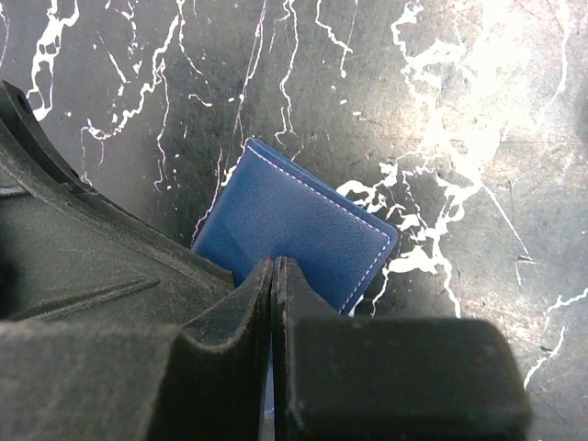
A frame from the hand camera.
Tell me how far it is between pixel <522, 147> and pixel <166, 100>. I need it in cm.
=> 15.9cm
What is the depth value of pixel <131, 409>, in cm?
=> 3.4cm
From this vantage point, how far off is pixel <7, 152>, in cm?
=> 9.7cm
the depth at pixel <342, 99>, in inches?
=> 6.0in
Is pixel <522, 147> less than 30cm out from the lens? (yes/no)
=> Yes
